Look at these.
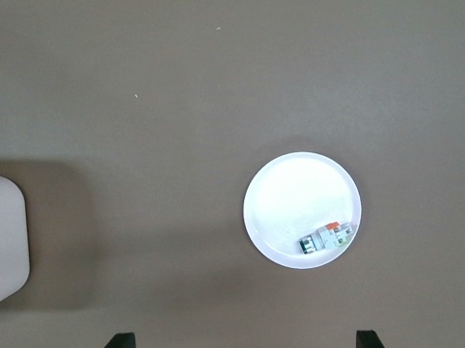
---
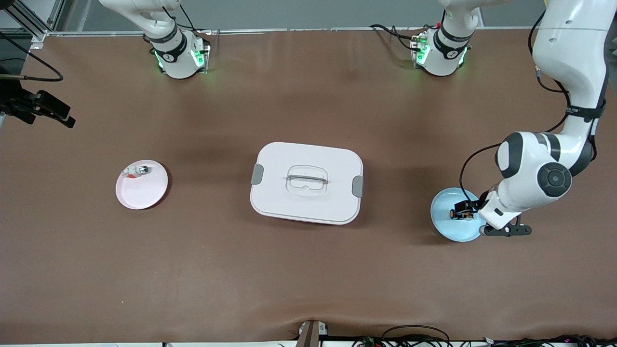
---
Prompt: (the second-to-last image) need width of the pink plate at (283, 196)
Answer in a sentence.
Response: The estimated width of the pink plate at (283, 196) is 7.3 inches.

